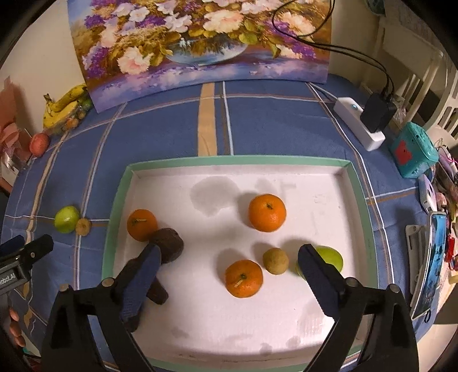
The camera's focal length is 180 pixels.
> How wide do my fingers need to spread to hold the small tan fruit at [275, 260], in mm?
23 mm.
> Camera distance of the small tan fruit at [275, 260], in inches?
5.8 in.
